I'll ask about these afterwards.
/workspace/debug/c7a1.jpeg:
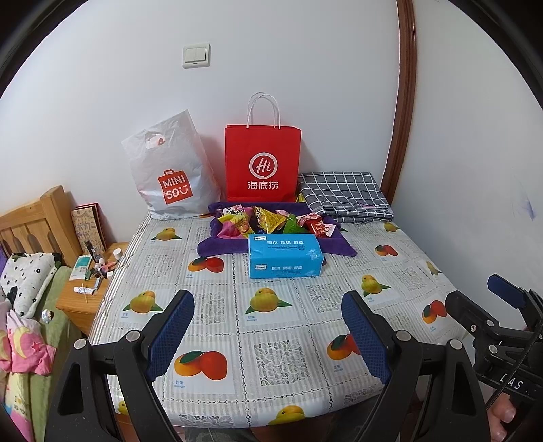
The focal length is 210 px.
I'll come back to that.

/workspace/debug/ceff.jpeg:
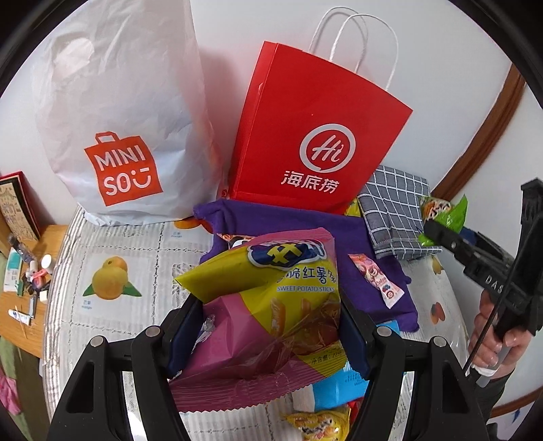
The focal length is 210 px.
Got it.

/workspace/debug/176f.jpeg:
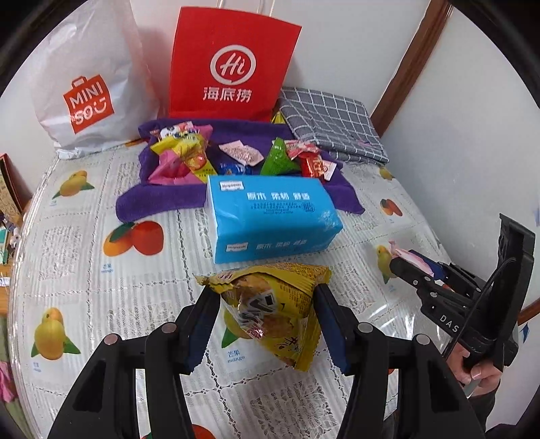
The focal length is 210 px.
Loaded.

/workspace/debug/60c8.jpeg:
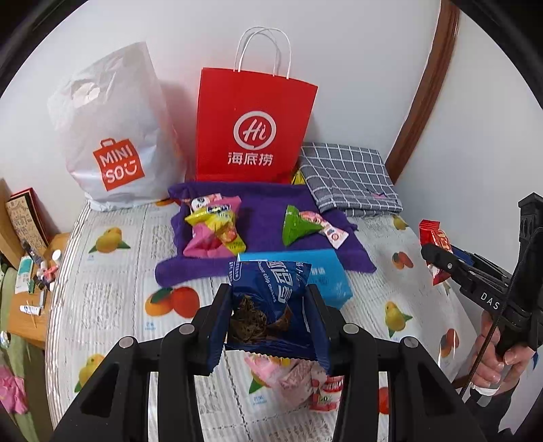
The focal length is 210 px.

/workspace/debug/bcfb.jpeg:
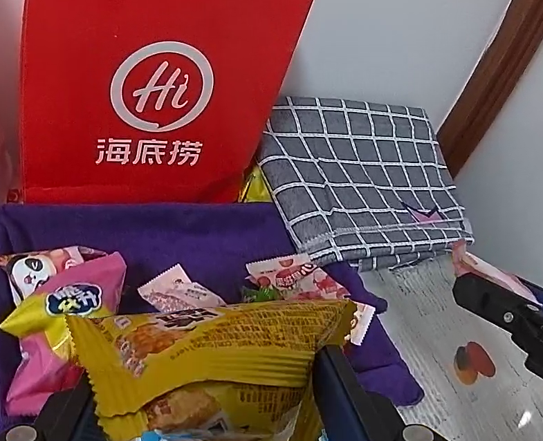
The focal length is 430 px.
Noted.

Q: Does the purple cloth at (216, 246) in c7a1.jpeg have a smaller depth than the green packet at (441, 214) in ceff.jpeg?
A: no
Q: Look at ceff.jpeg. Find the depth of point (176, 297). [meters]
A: 0.237
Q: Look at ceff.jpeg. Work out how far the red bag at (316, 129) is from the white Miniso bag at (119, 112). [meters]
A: 0.227
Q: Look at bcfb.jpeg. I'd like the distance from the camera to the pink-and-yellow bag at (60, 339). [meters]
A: 0.229
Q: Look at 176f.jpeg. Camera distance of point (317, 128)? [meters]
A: 0.409
